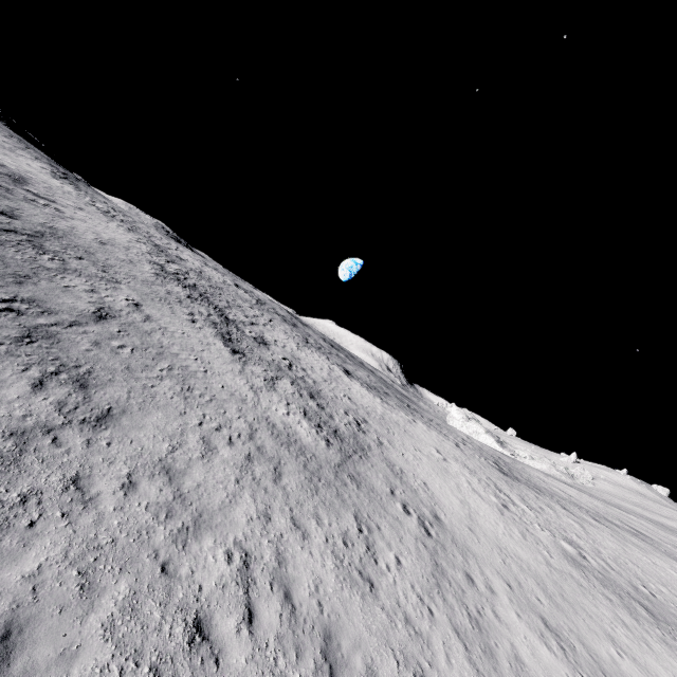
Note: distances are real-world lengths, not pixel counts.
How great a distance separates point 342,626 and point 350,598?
0.92 meters

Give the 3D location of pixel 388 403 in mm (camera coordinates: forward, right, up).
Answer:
(36375, 5399, -6991)

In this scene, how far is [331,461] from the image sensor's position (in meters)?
15.3

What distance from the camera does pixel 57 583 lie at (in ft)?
19.0

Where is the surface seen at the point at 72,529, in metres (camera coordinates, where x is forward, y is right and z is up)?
(6.68, -5.25, -3.77)

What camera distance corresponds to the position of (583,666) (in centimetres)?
1134

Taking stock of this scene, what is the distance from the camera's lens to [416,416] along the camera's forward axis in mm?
38406

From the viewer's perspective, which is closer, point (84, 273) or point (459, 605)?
point (459, 605)

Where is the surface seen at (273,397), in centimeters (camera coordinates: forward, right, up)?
(1845, -355, -320)

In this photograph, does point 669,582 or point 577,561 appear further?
point 669,582

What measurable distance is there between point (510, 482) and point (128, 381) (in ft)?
96.5

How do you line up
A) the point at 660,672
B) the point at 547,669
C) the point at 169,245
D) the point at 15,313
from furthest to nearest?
the point at 169,245
the point at 660,672
the point at 15,313
the point at 547,669

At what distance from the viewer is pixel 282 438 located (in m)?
14.8

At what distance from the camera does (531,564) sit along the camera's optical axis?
1617cm

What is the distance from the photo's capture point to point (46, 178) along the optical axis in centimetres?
4756

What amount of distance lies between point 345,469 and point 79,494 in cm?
1030

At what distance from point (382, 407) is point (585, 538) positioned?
55.7ft

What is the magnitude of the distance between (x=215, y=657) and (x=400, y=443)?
18472 millimetres

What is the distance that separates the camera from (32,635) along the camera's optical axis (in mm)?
5086

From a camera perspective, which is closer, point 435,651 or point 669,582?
point 435,651

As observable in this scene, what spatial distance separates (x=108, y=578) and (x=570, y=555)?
23231mm

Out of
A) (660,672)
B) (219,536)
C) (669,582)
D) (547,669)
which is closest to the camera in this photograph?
(219,536)

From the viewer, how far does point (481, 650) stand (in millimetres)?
9789
